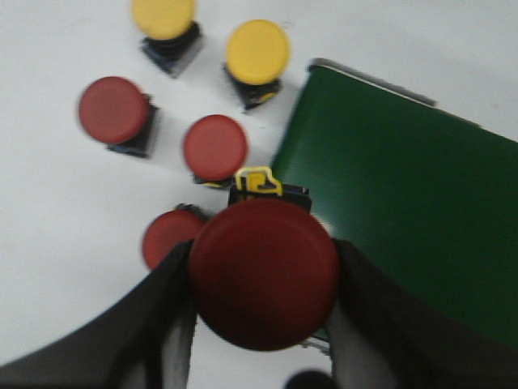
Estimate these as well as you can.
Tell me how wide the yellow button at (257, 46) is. 0.036 m
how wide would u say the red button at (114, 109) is 0.037 m
